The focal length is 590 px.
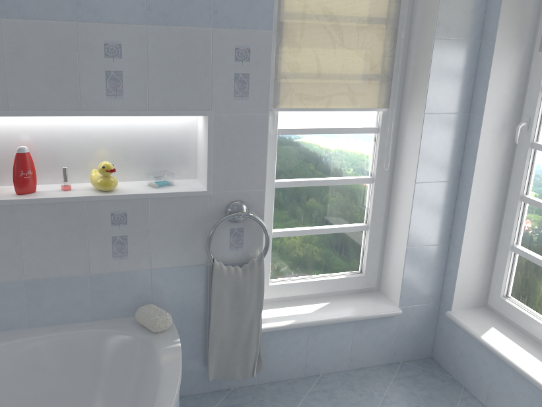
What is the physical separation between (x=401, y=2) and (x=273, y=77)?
689 mm

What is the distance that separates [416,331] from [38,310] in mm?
1891

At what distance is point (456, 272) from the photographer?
9.71 ft

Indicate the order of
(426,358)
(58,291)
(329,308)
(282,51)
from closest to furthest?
(58,291) → (282,51) → (329,308) → (426,358)

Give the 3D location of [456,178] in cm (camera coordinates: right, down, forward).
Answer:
(92, -12, 290)

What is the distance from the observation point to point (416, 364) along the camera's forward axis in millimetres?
3122

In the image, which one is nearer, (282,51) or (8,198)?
(8,198)

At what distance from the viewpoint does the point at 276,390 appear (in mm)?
2831

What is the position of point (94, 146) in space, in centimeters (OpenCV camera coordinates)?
(-75, -24, 247)

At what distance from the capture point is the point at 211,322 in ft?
8.56

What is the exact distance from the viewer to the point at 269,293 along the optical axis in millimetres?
2959

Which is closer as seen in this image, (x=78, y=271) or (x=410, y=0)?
(x=78, y=271)

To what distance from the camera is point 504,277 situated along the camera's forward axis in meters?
2.91

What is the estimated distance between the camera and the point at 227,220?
8.24 ft

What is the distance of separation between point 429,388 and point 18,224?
6.79 ft

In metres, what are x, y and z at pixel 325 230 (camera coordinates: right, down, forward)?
(0.28, 0.14, 2.97)

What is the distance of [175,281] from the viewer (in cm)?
257

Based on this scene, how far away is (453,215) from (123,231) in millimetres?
1622

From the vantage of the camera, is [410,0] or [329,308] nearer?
[410,0]

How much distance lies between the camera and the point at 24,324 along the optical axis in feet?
7.88

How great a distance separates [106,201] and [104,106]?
381 millimetres

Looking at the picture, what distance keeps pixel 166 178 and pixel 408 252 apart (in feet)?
4.15

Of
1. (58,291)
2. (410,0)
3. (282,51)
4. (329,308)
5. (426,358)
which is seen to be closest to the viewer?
(58,291)
